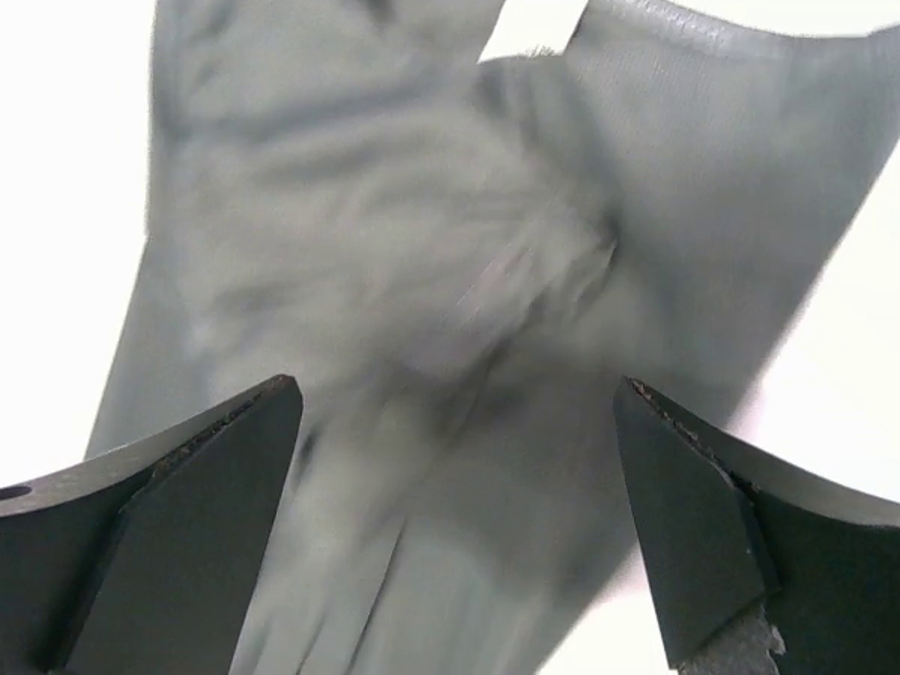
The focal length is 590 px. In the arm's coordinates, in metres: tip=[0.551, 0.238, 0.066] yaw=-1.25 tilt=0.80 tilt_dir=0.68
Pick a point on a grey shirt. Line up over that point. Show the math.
Grey shirt: at (481, 269)
Spot straight below the gripper: (514, 352)
Error right in the picture ≈ -0.012 m
Error up in the picture ≈ 0.027 m
Picture right, in the arm's axes = (cos(yaw), sin(yaw)) = (cos(-1.25), sin(-1.25)) = (0.315, -0.949)
Picture up, in the arm's axes = (-sin(yaw), cos(yaw)) = (0.949, 0.315)
Move = error right × picture right + error up × picture up = -0.012 × (0.315, -0.949) + 0.027 × (0.949, 0.315) = (0.022, 0.020) m
New position = tip + move = (0.551, 0.238) + (0.022, 0.020) = (0.573, 0.258) m
Length of the move = √(0.022² + 0.020²) = 0.030 m
Lined up before the move (within 0.02 m)? 0.030 ≥ 0.02, so no
